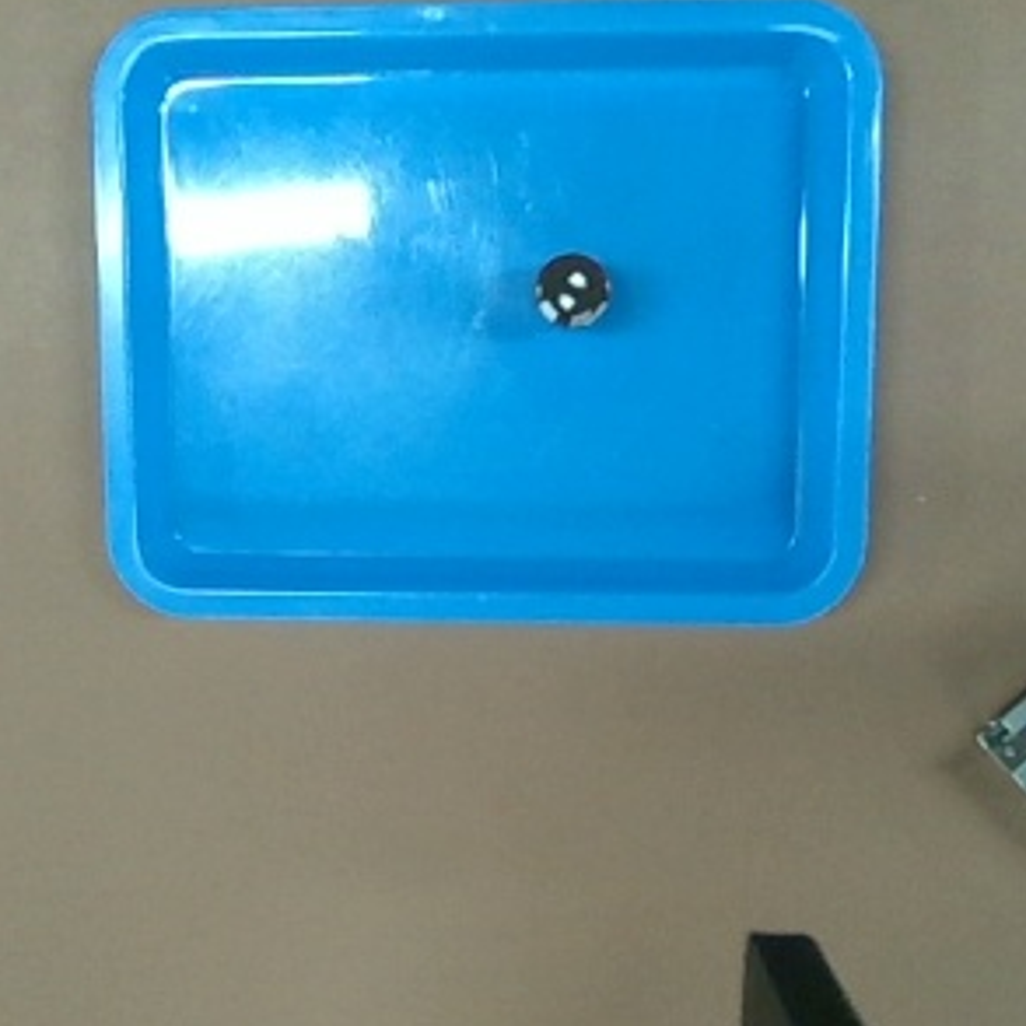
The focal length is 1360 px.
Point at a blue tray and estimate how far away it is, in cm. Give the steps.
Pixel: (358, 428)
Edge pixels: (103, 309), (873, 309)
Size in pixels = 873 − 103 = 770 px
Physical size ≈ 33.3 cm
Distance = focal length × physical size / size in pixels = 1360 × 33.3 / 770 = 58.8 cm
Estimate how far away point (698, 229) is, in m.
0.602
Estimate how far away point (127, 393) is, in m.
0.603
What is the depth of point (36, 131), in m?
0.613
